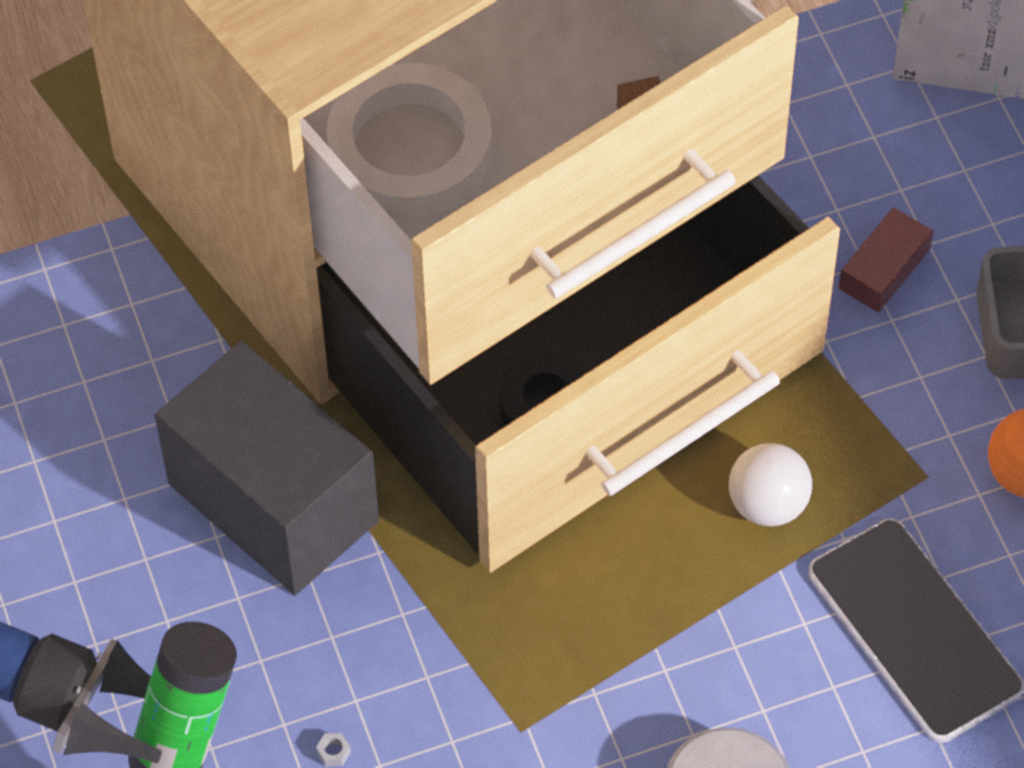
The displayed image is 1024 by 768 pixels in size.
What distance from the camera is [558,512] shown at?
2.301 m

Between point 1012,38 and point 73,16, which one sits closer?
point 1012,38

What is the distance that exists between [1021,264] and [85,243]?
67.7cm

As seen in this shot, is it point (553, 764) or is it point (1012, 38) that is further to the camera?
point (1012, 38)

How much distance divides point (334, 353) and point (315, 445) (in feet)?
0.346

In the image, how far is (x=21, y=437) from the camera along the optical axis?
7.785ft

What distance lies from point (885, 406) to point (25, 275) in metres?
0.627

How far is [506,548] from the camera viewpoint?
2289mm

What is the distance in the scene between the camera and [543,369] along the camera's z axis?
92.97 inches

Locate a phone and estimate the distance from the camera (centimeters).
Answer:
(916,630), 227.8 centimeters

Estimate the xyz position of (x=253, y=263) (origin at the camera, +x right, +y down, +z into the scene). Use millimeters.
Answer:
(-179, -83, 2331)

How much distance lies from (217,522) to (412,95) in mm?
324

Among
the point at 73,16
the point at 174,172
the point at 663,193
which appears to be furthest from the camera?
the point at 73,16

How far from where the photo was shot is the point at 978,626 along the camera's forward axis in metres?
2.279

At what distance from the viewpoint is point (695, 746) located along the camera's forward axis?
2.206 metres

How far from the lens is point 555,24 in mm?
2329

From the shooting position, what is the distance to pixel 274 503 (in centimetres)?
223.1

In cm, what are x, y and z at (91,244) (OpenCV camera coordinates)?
(-30.7, -10.2, 245.6)
